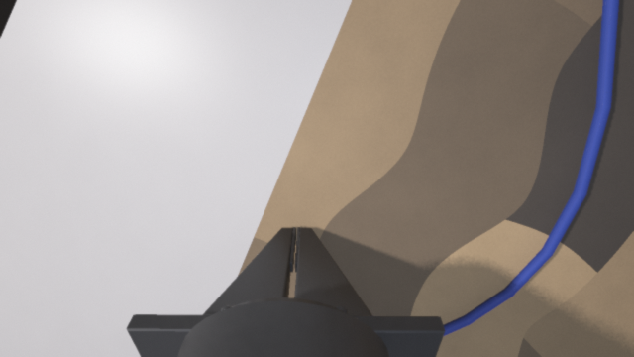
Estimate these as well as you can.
What distance is pixel (152, 159) from the camera at? Report lengths in mm. Roughly is fine. Don't use digits. -> One hundred sixty-eight millimetres.
What distance separates pixel (218, 52) from pixel (490, 59)? Report lengths in mm. Roughly is fine. Don't use digits. -> One hundred fifteen millimetres.
How far back from pixel (218, 52) is pixel (47, 299) along the optical axis? Report lengths in mm. Roughly is fine. Don't use digits. -> Fifty-four millimetres.
